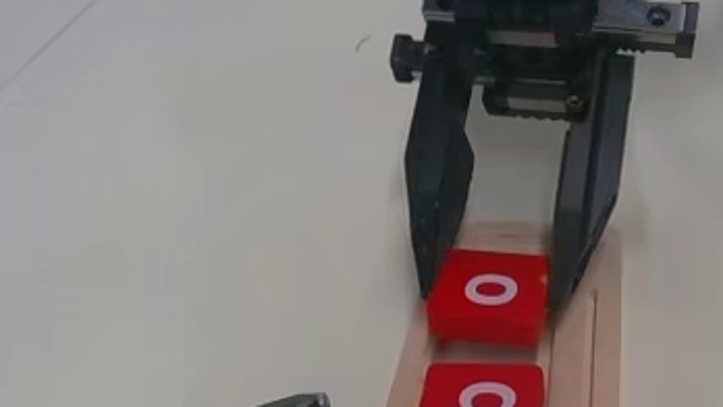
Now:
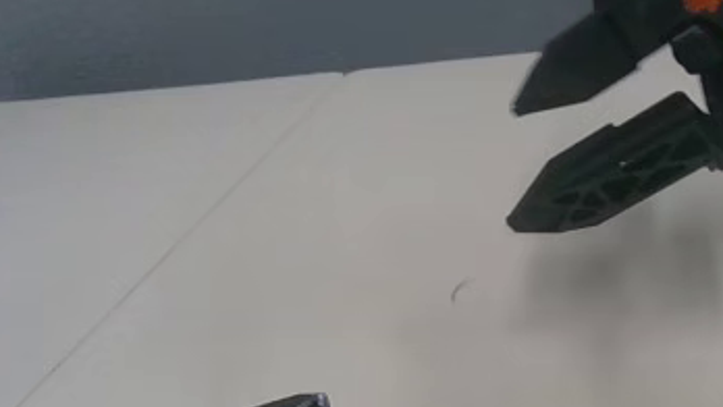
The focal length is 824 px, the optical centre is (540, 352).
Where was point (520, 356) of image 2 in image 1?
[387, 123]
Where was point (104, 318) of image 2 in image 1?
out of view
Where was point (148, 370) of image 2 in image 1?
[21, 156]
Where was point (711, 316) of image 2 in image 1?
hidden
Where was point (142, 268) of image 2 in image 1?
out of view
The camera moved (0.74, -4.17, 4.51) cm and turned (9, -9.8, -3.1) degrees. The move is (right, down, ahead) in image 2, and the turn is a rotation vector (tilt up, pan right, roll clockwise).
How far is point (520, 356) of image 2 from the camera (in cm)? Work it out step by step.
Same point in image 1: (387, 123)
Lens distortion: small
With the camera's turn undone = (387, 123) rotated by (-9, 9.8, 3.1) degrees = (541, 257)
Parallax in y = 257 − 356 = -99 px
Pixels from centre = 257 − 352 = -95 px
Depth = (focal length × move down − pixels from centre × move ahead) / parallax = (824 × (-4.17) − (-95) × 4.51) / (-99) = (-3436.08 − (-428.45)) / (-99) = -3007.63 / (-99) = 30.4 cm
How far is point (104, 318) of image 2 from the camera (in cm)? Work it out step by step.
Same point in image 1: out of view, so can't triangulate
Depth ≈ 36.0 cm
